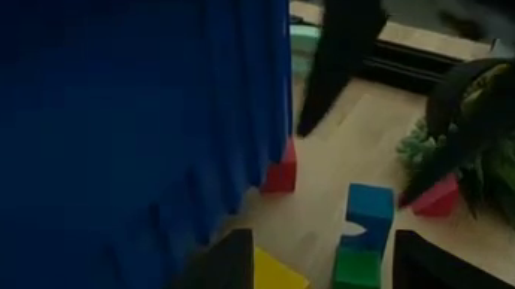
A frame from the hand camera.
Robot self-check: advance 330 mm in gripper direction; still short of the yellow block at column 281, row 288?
no
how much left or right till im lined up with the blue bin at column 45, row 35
left 85 mm
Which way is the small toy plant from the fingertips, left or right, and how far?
right 162 mm
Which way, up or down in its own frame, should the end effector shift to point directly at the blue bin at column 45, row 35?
up
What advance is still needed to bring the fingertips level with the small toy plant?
251 mm
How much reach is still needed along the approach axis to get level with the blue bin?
59 mm
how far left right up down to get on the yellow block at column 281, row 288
left 11 mm / down 114 mm
